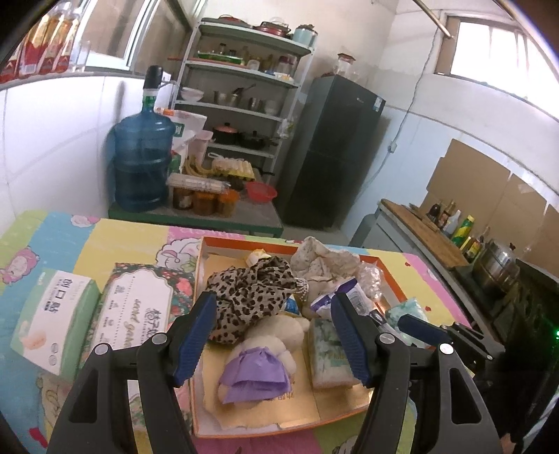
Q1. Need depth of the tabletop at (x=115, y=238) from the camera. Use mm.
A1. 251 mm

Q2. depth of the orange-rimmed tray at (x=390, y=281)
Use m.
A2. 0.322 m

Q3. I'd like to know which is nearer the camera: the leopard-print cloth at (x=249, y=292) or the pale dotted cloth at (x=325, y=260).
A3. The leopard-print cloth

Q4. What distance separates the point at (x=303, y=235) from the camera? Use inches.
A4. 80.1 in

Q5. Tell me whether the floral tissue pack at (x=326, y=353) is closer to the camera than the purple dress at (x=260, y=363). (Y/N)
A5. N

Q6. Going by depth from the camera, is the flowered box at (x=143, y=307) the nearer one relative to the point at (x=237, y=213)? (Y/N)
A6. Y

